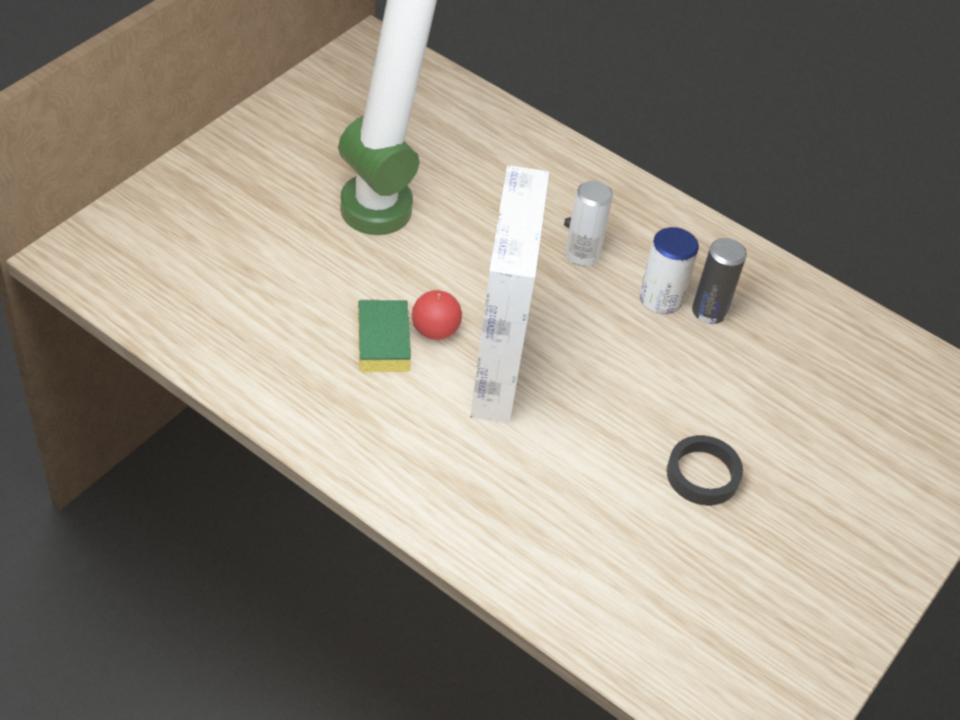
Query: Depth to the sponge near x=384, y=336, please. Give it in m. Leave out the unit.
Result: 1.98
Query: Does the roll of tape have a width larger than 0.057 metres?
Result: Yep
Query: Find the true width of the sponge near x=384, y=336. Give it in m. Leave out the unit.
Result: 0.07
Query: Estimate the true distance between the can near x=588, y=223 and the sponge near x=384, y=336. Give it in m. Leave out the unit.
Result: 0.35
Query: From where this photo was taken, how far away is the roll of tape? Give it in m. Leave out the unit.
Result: 1.87
